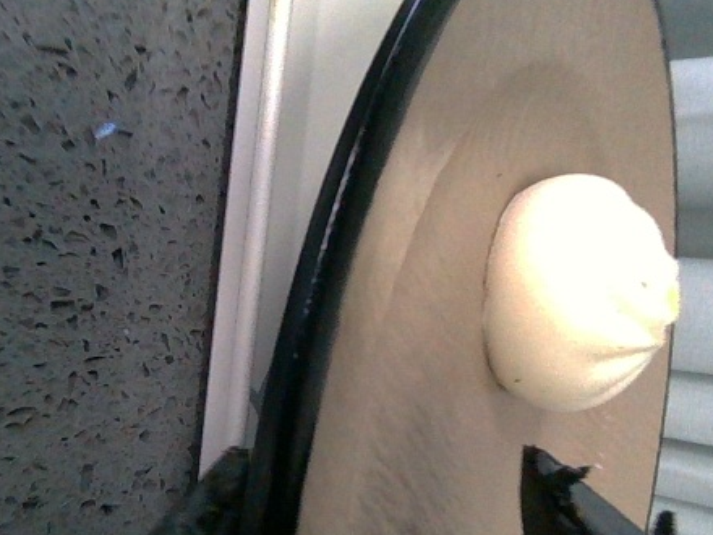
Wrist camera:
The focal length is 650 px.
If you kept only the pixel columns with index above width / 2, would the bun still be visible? yes
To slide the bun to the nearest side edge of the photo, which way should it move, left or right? right
